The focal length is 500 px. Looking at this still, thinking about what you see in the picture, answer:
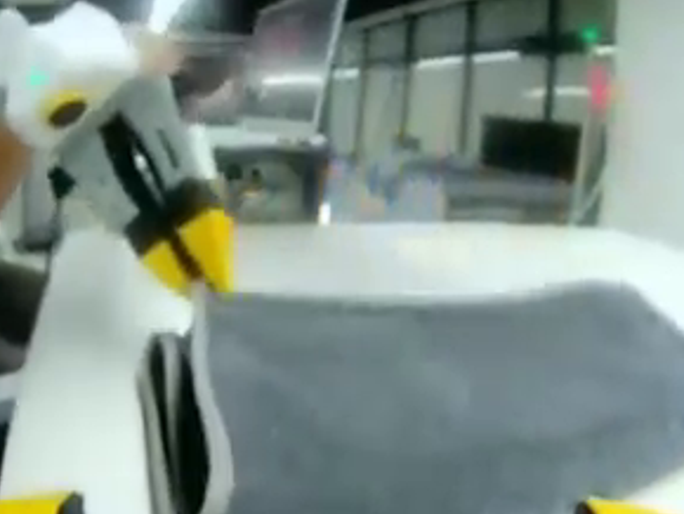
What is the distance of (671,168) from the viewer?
7.189 ft

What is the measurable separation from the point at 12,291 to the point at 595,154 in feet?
8.980

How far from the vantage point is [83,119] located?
9.63 inches

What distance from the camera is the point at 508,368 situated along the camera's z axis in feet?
0.826

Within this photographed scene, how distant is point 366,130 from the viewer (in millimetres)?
5679

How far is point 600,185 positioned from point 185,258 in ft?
9.161

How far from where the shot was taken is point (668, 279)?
63.7cm

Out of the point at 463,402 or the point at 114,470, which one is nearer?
the point at 114,470

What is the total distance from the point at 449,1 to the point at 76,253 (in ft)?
15.902

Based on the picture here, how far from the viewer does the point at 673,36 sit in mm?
2060

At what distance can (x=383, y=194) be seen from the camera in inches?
102.15

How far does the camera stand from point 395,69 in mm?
5205

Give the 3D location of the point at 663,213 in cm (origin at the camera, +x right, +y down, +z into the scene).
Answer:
(170.3, -24.3, 224.9)

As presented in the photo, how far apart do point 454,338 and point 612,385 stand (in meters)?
0.097

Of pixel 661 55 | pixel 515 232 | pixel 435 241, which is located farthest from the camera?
pixel 661 55

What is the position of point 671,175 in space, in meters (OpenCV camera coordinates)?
(1.730, -0.439, 2.198)

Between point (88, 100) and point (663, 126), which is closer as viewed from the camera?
point (88, 100)

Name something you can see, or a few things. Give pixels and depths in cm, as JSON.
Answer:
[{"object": "towel", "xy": [470, 392], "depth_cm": 23.1}]
